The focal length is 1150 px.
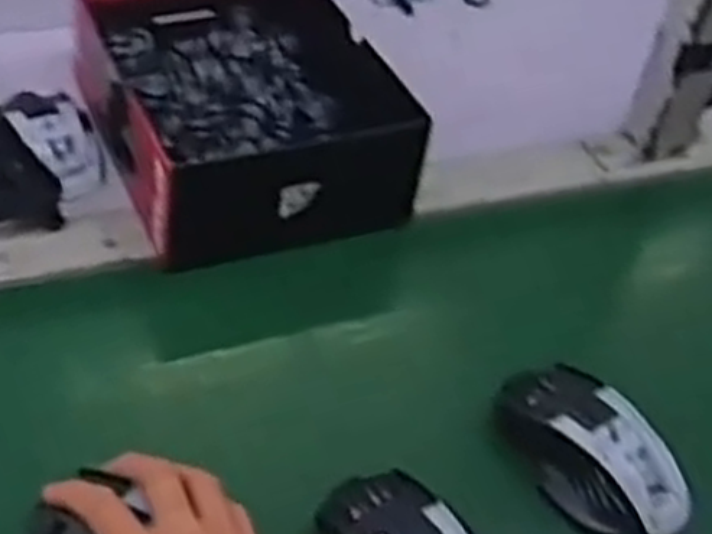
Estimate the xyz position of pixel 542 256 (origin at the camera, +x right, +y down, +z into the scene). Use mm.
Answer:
(154, -10, 994)

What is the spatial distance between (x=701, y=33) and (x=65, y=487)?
0.541 m

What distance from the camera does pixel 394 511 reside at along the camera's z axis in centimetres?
60.5

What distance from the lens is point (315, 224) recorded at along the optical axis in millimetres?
777

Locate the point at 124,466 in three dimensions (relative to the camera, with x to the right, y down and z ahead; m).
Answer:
(-0.123, 0.107, 0.608)

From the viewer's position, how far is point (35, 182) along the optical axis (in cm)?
76.3

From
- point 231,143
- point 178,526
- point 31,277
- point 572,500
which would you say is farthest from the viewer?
point 231,143

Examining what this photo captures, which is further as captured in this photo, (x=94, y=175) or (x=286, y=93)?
(x=286, y=93)

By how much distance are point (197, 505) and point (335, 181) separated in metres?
0.261

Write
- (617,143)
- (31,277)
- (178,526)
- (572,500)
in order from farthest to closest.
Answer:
(617,143) > (31,277) > (572,500) > (178,526)

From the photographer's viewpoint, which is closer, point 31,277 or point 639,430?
point 639,430

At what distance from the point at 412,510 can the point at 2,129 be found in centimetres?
39.9

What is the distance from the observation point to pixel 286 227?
2.526 feet

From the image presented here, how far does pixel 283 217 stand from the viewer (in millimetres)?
763

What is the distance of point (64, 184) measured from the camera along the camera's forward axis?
0.786 metres

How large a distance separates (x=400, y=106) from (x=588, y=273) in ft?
0.979

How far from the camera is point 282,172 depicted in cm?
74.1

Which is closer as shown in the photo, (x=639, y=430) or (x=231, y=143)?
(x=639, y=430)

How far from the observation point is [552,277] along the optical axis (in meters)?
1.014

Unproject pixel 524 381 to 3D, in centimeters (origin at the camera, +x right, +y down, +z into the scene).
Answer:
(9.8, 6.7, 70.3)

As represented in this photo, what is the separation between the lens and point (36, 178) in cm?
76.4

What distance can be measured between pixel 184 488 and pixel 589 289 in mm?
532

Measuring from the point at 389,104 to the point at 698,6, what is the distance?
225 mm
